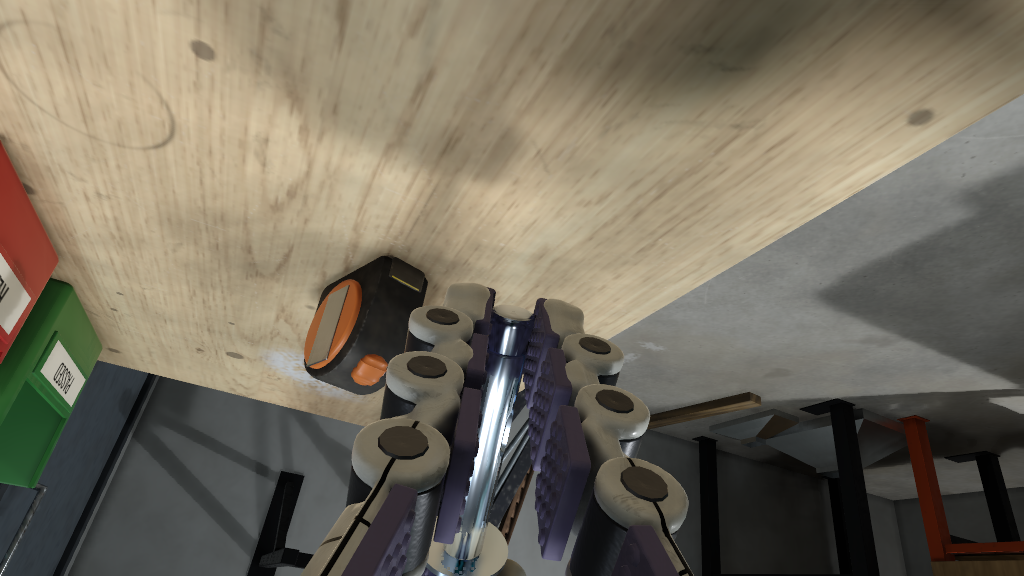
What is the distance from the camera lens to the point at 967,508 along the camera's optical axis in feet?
11.820

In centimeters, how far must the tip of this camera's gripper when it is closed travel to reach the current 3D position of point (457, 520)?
5.4

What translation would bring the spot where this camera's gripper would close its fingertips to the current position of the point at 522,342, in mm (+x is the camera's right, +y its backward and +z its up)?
(4, -9, 3)

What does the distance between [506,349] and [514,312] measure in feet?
0.034

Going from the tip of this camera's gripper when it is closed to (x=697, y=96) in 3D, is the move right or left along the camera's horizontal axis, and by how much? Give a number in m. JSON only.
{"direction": "right", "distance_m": 0.065}

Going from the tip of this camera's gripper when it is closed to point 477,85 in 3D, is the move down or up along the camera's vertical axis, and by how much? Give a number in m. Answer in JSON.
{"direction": "up", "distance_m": 0.091}

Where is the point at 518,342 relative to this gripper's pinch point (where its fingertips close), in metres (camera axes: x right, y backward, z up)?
(0.003, -0.008, 0.003)

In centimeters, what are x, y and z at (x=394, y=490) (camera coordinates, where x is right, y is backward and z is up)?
(-1.6, -8.1, -2.8)

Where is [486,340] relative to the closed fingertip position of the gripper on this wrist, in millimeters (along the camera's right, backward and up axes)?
(-5, 18, 6)

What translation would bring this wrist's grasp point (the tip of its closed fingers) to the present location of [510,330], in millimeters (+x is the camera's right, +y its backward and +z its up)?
(0, -6, 7)

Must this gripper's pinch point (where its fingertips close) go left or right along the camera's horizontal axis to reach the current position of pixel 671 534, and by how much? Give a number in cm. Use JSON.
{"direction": "right", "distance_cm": 2.5}

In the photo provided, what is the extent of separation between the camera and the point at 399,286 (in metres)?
0.315

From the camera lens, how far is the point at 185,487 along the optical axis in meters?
2.325

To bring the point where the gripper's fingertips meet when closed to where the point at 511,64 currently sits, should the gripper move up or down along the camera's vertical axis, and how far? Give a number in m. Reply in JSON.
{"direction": "up", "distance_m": 0.095}

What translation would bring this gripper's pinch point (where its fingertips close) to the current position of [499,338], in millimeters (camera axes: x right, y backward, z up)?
(-3, -8, 4)

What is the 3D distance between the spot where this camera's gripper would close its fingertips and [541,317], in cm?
1.4

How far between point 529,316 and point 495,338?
0.011 metres

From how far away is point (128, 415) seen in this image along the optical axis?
6.576 feet

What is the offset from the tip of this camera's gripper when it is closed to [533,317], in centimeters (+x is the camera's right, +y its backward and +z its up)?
(0.7, -1.0, 1.0)
